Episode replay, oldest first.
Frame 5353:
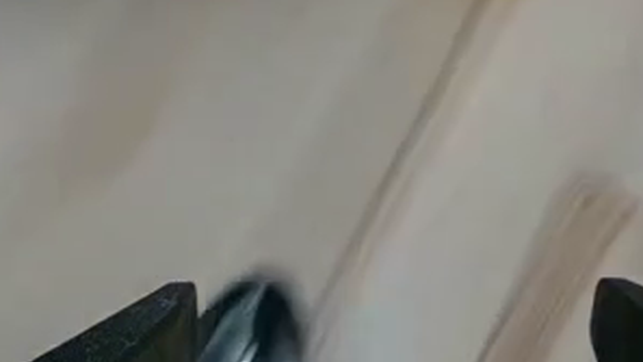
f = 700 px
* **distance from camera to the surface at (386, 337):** 226 mm.
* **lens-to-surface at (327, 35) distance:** 256 mm.
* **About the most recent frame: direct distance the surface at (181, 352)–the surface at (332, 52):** 174 mm.
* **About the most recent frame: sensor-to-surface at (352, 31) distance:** 259 mm.
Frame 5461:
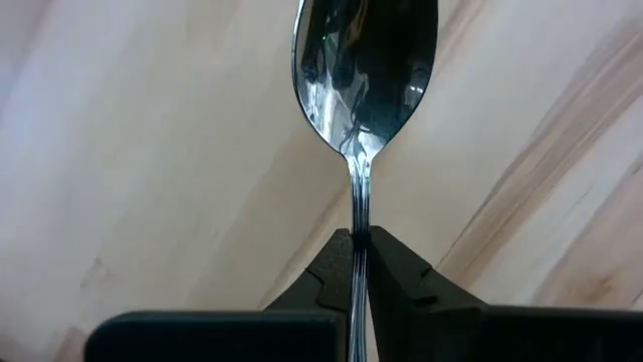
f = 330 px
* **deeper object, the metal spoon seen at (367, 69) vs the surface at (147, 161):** The surface at (147, 161).
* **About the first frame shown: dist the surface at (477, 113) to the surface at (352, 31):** 55 mm.
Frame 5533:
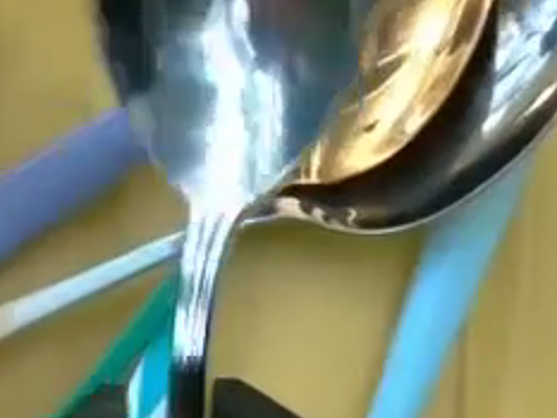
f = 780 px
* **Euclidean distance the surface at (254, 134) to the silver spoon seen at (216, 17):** 17 mm.
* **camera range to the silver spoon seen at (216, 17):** 111 mm.
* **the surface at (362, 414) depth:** 167 mm.
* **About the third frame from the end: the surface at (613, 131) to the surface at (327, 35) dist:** 117 mm.
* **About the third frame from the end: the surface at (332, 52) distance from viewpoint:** 254 mm.
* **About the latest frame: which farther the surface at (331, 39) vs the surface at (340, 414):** The surface at (340, 414).
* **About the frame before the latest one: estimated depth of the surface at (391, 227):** 141 mm.
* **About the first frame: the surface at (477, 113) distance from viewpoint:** 260 mm.
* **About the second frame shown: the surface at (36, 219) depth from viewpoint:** 143 mm.
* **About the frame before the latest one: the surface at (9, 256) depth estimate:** 145 mm.
